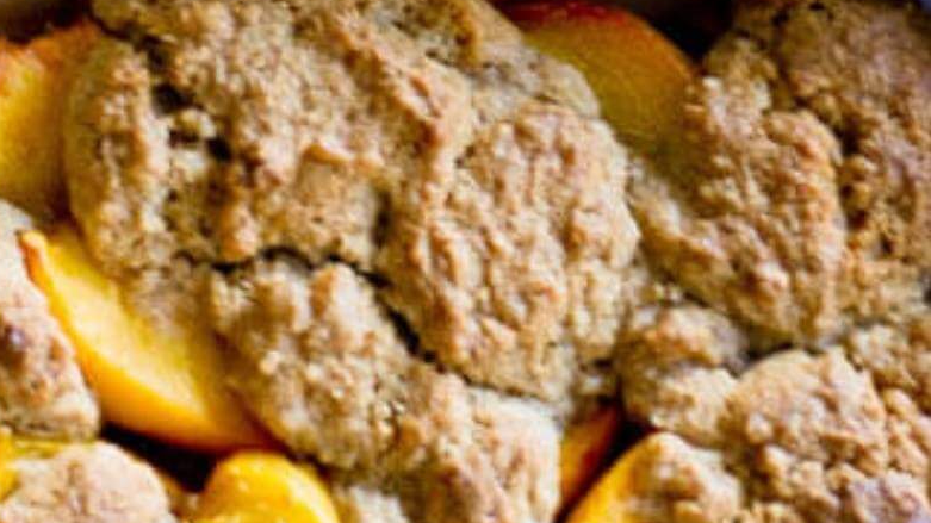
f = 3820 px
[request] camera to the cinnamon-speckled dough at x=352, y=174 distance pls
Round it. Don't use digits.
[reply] Forty-nine centimetres.
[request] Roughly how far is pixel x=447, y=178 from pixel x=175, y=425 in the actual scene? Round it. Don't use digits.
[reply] Five centimetres.
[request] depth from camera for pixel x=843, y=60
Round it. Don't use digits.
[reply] Fifty centimetres.
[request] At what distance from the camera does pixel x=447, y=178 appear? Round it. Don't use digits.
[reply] Forty-nine centimetres.
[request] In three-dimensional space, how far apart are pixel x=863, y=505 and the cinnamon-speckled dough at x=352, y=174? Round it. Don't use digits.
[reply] Eight centimetres.
